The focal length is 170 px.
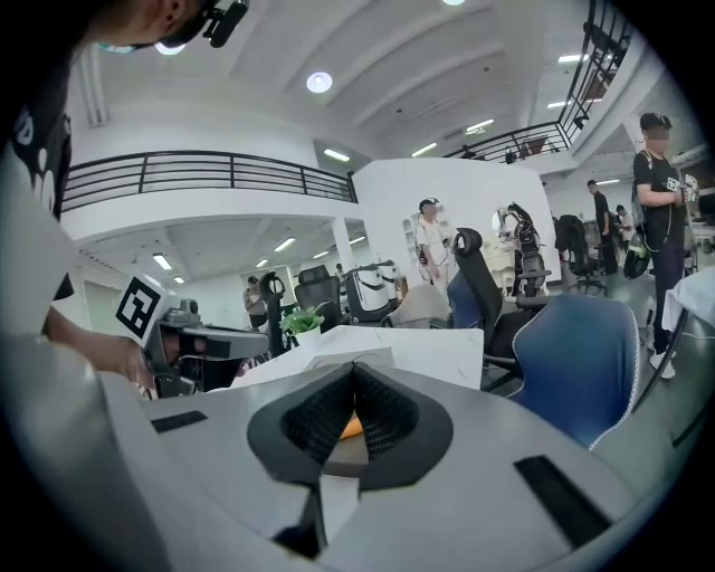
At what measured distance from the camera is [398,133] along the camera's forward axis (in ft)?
16.058

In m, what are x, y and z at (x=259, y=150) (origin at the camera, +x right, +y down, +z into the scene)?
(-1.999, -2.698, 2.615)

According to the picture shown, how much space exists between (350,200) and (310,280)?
337.5cm

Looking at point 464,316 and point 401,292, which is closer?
point 464,316

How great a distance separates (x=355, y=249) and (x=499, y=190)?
14.924ft

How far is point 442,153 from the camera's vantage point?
514.9 centimetres

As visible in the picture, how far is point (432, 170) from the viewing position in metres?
2.885

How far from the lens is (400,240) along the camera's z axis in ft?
11.744

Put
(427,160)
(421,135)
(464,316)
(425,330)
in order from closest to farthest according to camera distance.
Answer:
1. (425,330)
2. (464,316)
3. (427,160)
4. (421,135)

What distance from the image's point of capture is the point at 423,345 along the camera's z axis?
50.9cm

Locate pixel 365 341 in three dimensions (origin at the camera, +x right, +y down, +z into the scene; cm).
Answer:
(3.1, 23.4, 65.2)

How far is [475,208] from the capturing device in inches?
100.81

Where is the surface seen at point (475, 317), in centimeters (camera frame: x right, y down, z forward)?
(90.1, 27.0, 113.1)

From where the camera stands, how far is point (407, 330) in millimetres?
663

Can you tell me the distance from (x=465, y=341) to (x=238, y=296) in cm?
722.9

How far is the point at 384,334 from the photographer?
675 millimetres

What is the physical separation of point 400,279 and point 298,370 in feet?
9.981

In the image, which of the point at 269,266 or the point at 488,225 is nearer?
the point at 488,225

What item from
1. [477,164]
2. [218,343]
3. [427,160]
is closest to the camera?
[218,343]

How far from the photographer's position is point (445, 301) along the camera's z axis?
1146 mm

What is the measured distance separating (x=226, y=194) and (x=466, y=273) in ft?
10.365

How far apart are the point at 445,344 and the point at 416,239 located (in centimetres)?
199.1

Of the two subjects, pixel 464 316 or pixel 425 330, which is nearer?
pixel 425 330
